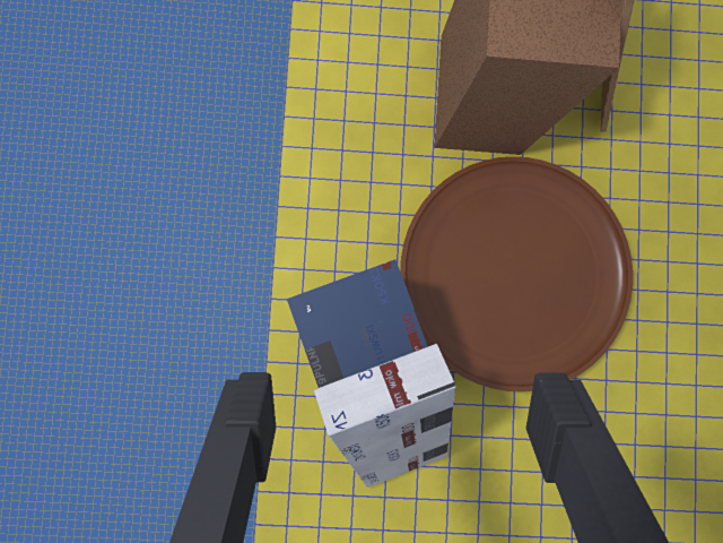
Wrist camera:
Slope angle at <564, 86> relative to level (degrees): 90 degrees
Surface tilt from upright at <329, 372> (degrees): 90 degrees
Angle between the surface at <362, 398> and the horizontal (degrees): 25 degrees
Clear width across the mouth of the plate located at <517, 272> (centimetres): 17.0 centimetres
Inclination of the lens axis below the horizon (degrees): 85 degrees
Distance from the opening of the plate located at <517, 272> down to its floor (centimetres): 0.9 centimetres
